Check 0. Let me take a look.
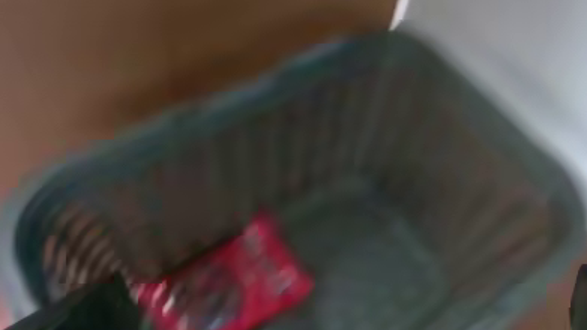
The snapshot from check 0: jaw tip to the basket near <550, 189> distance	40.8cm
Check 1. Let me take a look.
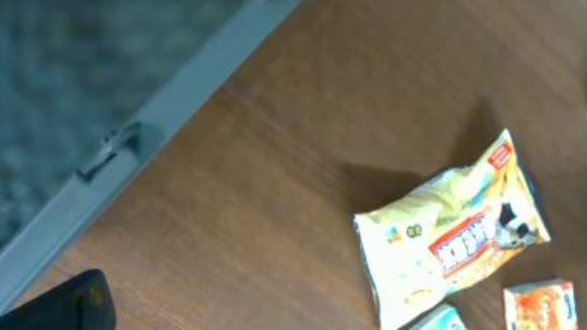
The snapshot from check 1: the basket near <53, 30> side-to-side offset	left by 25.6cm
